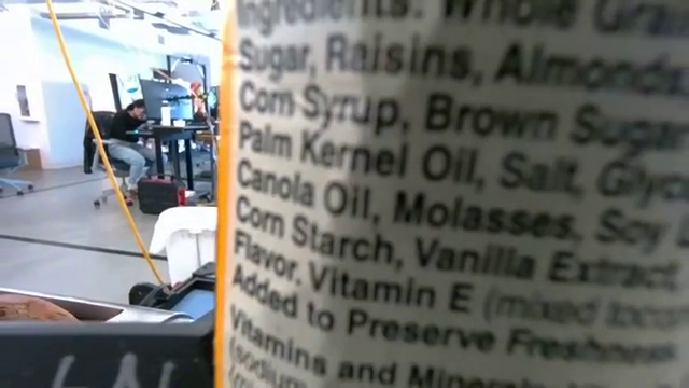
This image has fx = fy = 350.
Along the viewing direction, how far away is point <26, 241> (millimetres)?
2847 millimetres.
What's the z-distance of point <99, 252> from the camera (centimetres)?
275 centimetres.
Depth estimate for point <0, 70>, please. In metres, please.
4.13 metres.
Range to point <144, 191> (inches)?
141 inches.
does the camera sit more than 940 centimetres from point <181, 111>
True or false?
False.
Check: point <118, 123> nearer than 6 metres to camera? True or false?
True.
